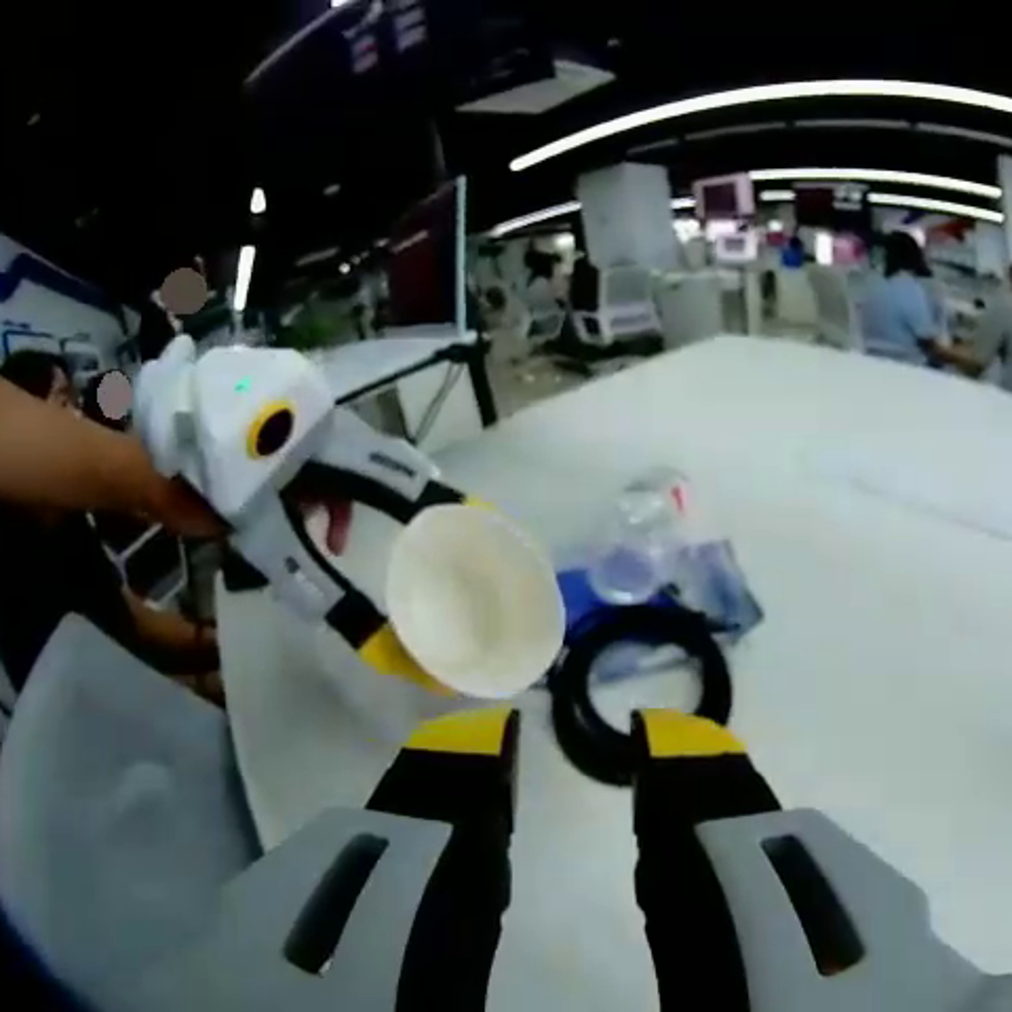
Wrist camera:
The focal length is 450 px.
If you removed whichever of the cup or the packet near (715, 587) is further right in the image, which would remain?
the cup

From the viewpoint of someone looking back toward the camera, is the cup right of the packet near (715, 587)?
yes

